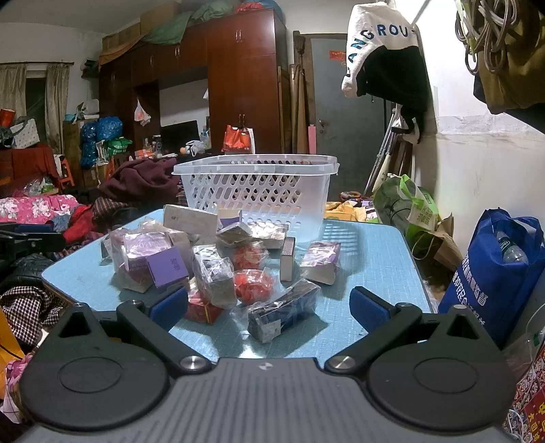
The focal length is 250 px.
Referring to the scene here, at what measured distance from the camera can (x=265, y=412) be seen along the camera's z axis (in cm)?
4.2

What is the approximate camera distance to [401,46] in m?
1.014

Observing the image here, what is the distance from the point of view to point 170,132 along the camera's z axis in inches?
120.81

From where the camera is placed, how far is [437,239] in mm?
722

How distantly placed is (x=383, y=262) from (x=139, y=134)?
351.5cm

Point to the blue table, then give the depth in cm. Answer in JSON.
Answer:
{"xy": [371, 258], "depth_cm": 36.4}

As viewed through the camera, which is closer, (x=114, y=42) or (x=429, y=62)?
(x=429, y=62)

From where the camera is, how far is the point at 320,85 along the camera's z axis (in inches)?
96.28

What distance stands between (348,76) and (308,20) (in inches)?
86.55

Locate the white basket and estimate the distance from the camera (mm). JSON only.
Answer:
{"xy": [255, 194], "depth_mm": 406}

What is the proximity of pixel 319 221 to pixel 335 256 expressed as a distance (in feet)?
0.415

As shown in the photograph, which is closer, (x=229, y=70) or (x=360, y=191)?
(x=229, y=70)

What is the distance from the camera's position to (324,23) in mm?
2318

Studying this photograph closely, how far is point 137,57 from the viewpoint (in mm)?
2479

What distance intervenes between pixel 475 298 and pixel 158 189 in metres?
1.242

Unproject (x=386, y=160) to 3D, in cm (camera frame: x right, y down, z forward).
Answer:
(88.3, -50.7, 174.8)

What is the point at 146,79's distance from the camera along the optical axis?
8.485 ft

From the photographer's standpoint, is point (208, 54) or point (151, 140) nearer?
point (208, 54)

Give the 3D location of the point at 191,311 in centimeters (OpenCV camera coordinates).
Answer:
(-8.1, 8.7, 24.4)

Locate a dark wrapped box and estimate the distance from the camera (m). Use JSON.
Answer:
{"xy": [282, 315], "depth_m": 0.225}
